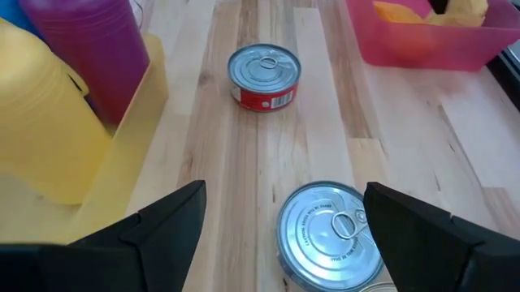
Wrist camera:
Query: In a depth map from this camera where larger values mean farther, would the red-labelled can at 264,67 have a larger value than the silver can at 329,256?
Result: yes
Query: Would nudging the silver can at 329,256 a little to the right in the camera's view make the gap between the silver can at 329,256 and the gripper smaller or larger?
Result: larger
Query: In an image editor, if I drag the gripper horizontally until it overlaps the silver can at 329,256, which direction, right or left, do I drag?
Result: right
